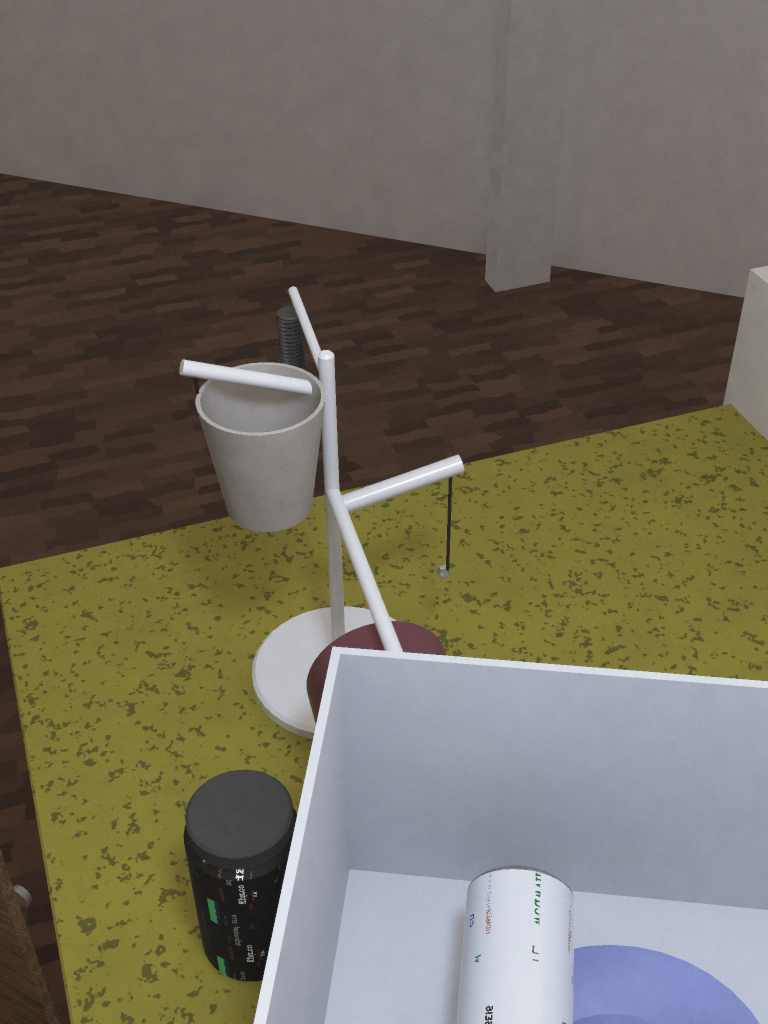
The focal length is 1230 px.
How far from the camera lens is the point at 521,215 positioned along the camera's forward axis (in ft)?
10.49

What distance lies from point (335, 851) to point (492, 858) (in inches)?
4.92

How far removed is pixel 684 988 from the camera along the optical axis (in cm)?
74.6

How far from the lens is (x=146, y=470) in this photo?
272.4 centimetres

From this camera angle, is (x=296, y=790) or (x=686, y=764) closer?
(x=686, y=764)

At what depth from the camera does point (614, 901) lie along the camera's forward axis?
84.8 cm

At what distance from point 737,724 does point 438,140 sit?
9.307 ft

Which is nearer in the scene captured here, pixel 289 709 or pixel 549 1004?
pixel 549 1004

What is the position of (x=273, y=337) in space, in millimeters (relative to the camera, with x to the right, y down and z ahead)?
(-282, -446, 3153)

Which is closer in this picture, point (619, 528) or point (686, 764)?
point (686, 764)

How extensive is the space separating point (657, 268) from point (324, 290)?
35.47 inches

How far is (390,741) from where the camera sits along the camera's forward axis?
778 millimetres

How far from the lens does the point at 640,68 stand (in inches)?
119.16

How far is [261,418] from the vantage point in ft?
2.82

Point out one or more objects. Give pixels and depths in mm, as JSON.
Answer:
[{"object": "cup", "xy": [264, 461], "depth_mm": 793}]

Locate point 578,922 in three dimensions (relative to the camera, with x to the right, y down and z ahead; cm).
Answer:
(13.2, 27.8, 83.6)

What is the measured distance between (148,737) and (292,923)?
1.249 feet

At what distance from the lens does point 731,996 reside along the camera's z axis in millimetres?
732
